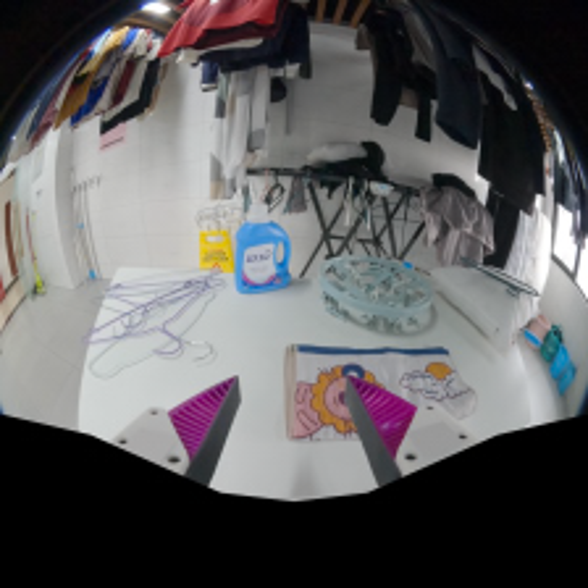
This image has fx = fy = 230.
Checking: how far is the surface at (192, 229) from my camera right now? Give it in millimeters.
1672 millimeters
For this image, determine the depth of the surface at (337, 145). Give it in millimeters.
1112 millimeters
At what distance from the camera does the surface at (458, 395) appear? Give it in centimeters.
31.3 centimeters
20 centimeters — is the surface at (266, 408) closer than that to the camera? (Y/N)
N
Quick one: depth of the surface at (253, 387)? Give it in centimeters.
34.8 centimeters
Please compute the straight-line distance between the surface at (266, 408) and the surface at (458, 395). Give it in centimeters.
34.9 centimeters
